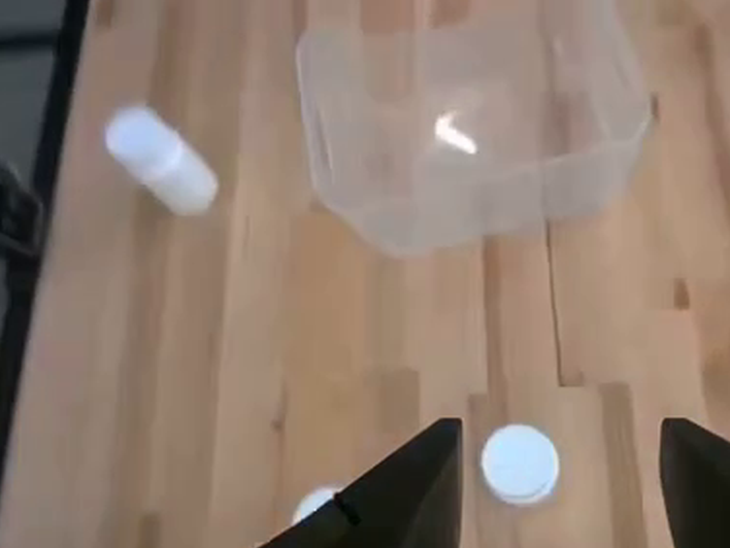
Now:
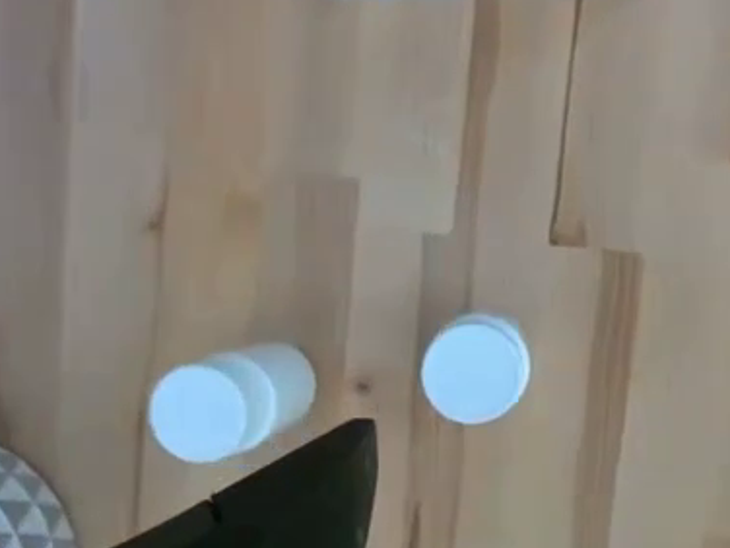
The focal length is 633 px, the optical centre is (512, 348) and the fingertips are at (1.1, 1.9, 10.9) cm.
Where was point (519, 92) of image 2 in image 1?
[519, 294]
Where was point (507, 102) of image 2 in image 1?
[512, 302]
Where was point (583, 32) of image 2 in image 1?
[555, 252]
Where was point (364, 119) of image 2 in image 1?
[417, 330]
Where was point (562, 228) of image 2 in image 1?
[566, 374]
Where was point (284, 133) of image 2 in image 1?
[364, 348]
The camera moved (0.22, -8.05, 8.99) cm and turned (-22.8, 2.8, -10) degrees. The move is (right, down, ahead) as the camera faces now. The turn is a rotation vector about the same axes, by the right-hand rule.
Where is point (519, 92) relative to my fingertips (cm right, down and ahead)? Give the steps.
In image 1: (519, 294)
Lens distortion: small
Corrected for the turn = (519, 294) rotated by (22.8, -2.8, 10) degrees = (521, 17)
Parallax in y = 17 - 92 = -75 px
Pixels from centre = 17 - 348 = -331 px
Depth = (focal length · move down - pixels from centre · move ahead) / parallax = (633 · (-8.05) - (-331) · 8.99) / (-75) = (-5095.65 - (-2975.69)) / (-75) = -2119.96 / (-75) = 28.3 cm
Right of the camera = (x - centre x) · depth / focal length = (519 - 512) · 28.3 / 633 = 0.3 cm
Down from the camera = (y - centre y) · depth / focal length = (92 - 348) · 28.3 / 633 = -11.4 cm
Offset = (right, down, depth) - fingertips = (0.3, -11.4, 28.3) - (1.1, 1.9, 10.9) = (-0.8, -13.3, 17.4) cm
Would the fingertips close on that exact spot? no
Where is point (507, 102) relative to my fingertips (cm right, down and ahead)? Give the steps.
In image 1: (512, 302)
Lens distortion: small
Corrected for the turn = (512, 302) rotated by (22.8, -2.8, 10) degrees = (512, 25)
Parallax in y = 25 - 102 = -77 px
Pixels from centre = 25 - 348 = -323 px
Depth = (focal length · move down - pixels from centre · move ahead) / parallax = (633 · (-8.05) - (-323) · 8.99) / (-77) = (-5095.65 - (-2903.77)) / (-77) = -2191.88 / (-77) = 28.5 cm
Right of the camera = (x - centre x) · depth / focal length = (507 - 512) · 28.5 / 633 = -0.2 cm
Down from the camera = (y - centre y) · depth / focal length = (102 - 348) · 28.5 / 633 = -11.1 cm
Offset = (right, down, depth) - fingertips = (-0.2, -11.1, 28.5) - (1.1, 1.9, 10.9) = (-1.3, -13.0, 17.6) cm
Would the fingertips close on that exact spot? no
